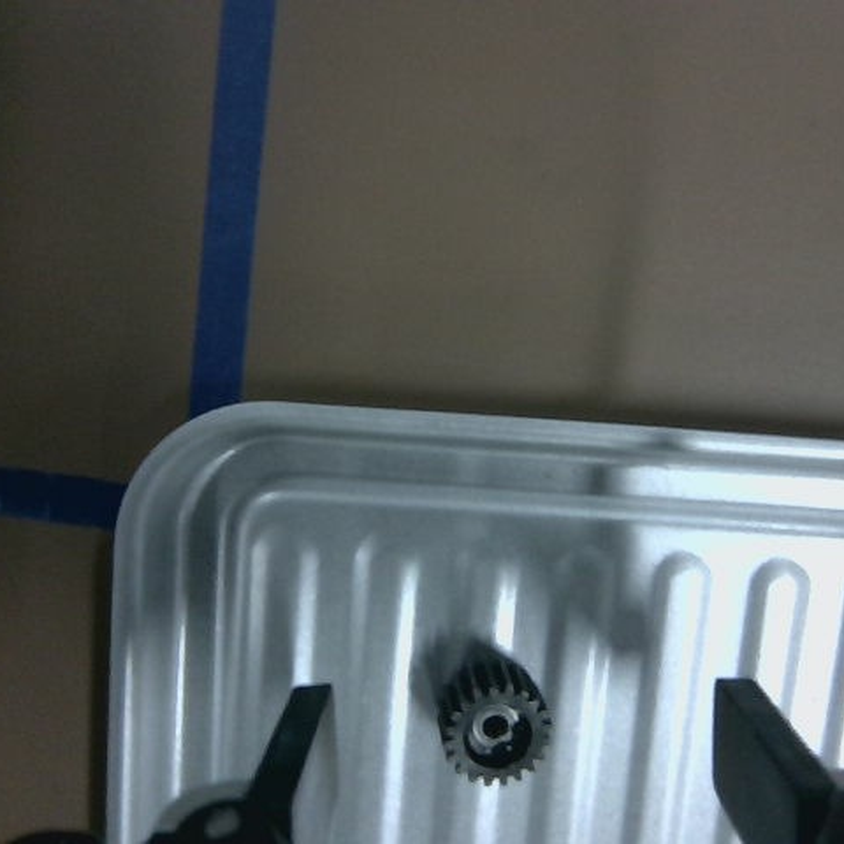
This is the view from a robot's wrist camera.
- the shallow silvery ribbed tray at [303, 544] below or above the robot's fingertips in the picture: above
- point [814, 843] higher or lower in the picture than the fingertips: lower
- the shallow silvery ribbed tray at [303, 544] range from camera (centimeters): 16.2
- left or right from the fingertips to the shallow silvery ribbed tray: left
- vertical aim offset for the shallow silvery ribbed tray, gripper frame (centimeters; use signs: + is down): -3.3
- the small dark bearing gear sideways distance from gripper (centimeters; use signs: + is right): -0.5
